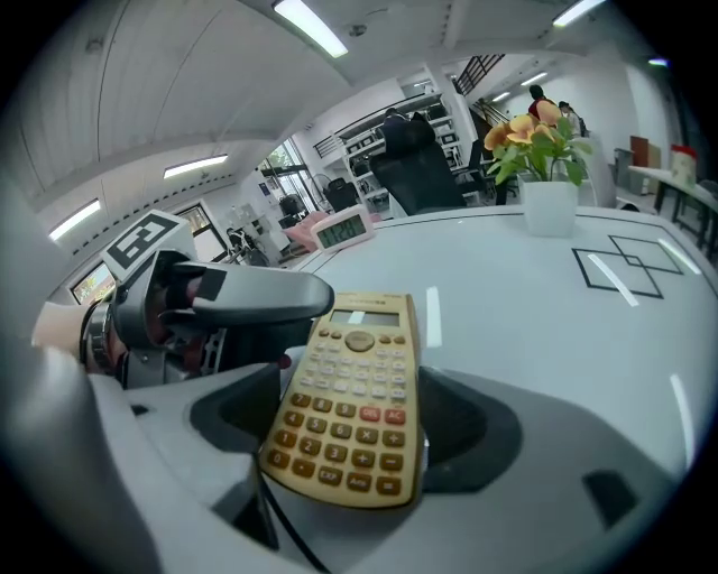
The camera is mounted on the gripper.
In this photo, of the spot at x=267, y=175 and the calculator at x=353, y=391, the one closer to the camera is the calculator at x=353, y=391.
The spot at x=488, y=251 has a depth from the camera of seven inches.
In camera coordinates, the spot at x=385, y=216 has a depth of one hundred twenty-four inches.
